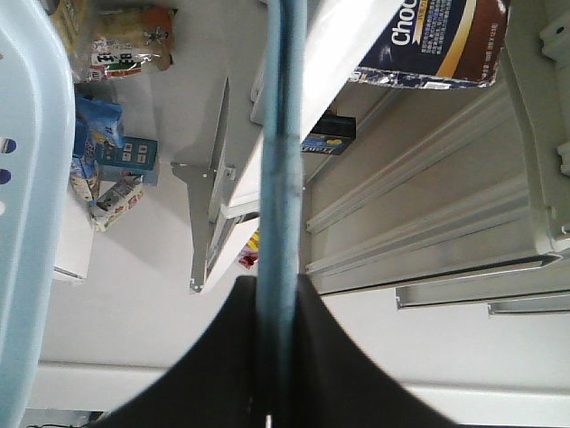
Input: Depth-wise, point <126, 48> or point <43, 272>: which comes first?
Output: Point <43, 272>.
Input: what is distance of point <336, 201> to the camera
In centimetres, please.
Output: Around 103.9 centimetres.
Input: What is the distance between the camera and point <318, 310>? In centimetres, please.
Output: Around 9.7 centimetres.
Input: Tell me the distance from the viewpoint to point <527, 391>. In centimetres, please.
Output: Around 144.1 centimetres.
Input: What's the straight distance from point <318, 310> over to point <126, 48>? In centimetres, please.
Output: Around 65.8 centimetres.
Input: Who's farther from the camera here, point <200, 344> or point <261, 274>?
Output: Point <261, 274>.
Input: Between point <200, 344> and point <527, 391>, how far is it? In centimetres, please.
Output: Around 165.5 centimetres.
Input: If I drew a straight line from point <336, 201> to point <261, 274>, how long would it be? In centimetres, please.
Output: Around 94.6 centimetres.
